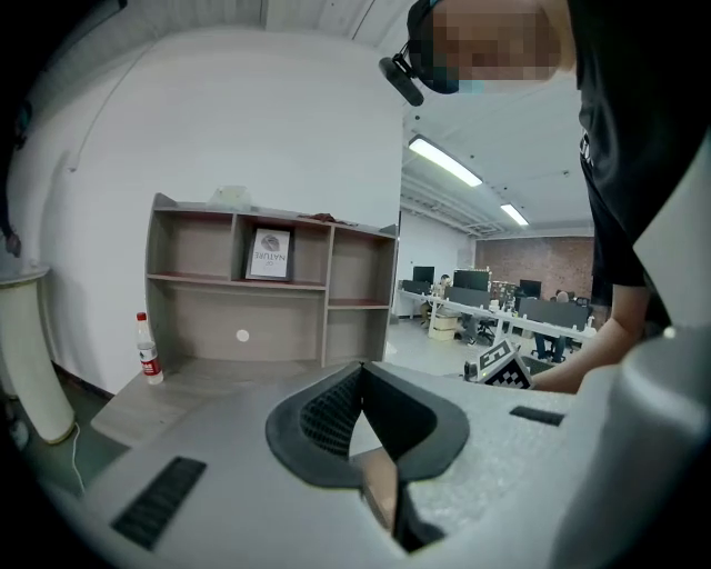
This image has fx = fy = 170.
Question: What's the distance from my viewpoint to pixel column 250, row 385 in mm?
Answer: 452 mm

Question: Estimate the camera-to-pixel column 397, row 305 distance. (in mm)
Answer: 3673 mm

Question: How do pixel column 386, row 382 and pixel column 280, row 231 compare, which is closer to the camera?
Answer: Pixel column 386, row 382

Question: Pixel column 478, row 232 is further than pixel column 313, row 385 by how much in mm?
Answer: 3906 mm

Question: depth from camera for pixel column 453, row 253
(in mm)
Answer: 4132 mm

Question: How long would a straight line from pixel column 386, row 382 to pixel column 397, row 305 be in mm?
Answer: 3723 mm

